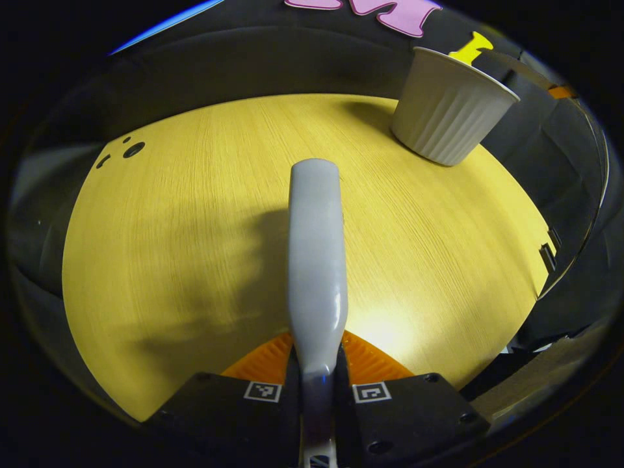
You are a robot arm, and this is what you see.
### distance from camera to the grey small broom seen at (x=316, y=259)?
In this image, the depth of the grey small broom seen at (x=316, y=259) is roughly 10.4 centimeters.

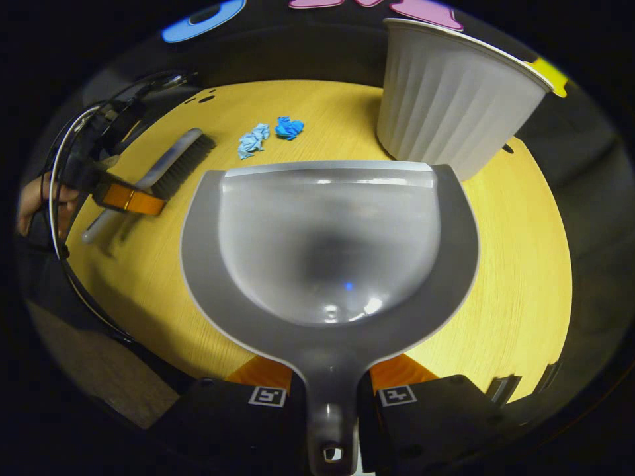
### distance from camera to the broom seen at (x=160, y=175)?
In this image, the depth of the broom seen at (x=160, y=175) is roughly 23.2 centimeters.

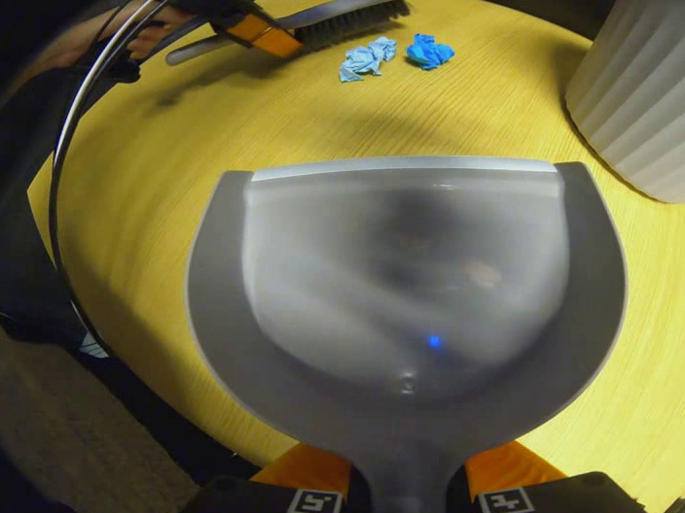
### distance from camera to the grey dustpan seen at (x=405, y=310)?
In this image, the depth of the grey dustpan seen at (x=405, y=310) is roughly 15.6 centimeters.

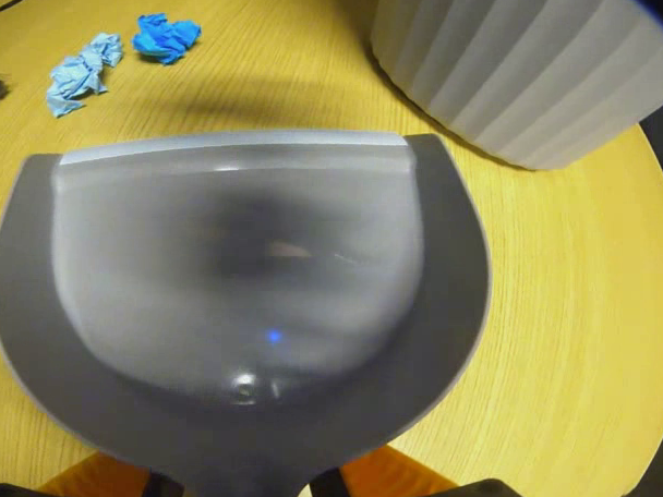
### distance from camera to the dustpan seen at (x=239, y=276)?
In this image, the depth of the dustpan seen at (x=239, y=276) is roughly 15.1 centimeters.

